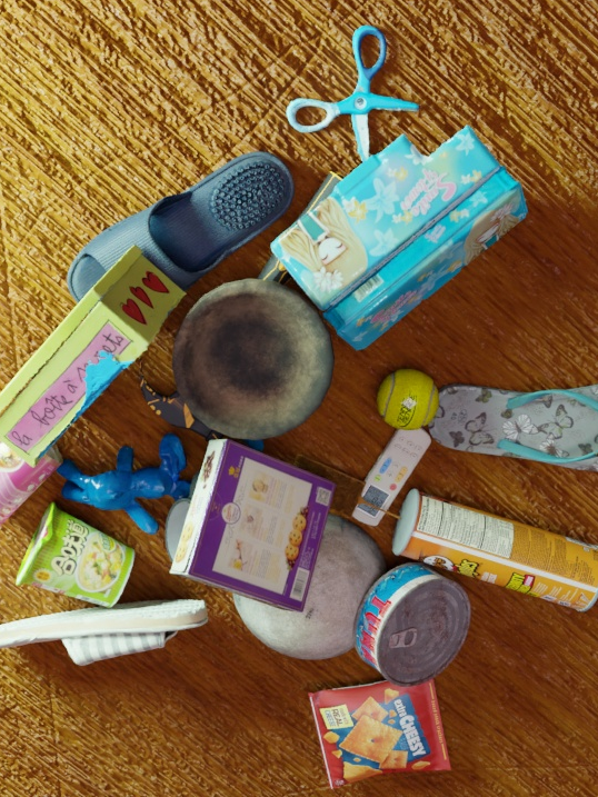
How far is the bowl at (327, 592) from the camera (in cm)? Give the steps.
Edge pixels: (260, 641), (377, 545)
Actual size across the line of sight ≈ 16.9 cm
Apparent size = sqrt((377 - 260)^2 + (641 - 545)^2) = 151 px
Focal length ≈ 1020 px
Distance = focal length * actual size / apparent size = 1020 * 16.9 / 151 = 114.2 cm
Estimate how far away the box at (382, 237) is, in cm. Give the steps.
Edge pixels: (310, 300), (487, 150)
Actual size across the line of sight ≈ 23.2 cm
Apparent size = sqrt((487 - 310)^2 + (300 - 150)^2) = 232 px
Distance = focal length * actual size / apparent size = 1020 * 23.2 / 232 = 102.0 cm
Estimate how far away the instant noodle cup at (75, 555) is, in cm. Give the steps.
Edge pixels: (31, 541), (126, 584)
Actual size across the line of sight ≈ 11.6 cm
Apparent size = sqrt((126 - 31)^2 + (584 - 541)^2) = 104 px
Distance = focal length * actual size / apparent size = 1020 * 11.6 / 104 = 113.8 cm
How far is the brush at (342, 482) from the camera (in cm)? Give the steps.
Edge pixels: (293, 462), (361, 493)
Actual size across the line of sight ≈ 8.3 cm
Apparent size = sqrt((361 - 293)^2 + (493 - 462)^2) = 75 px
Distance = focal length * actual size / apparent size = 1020 * 8.3 / 75 = 112.9 cm
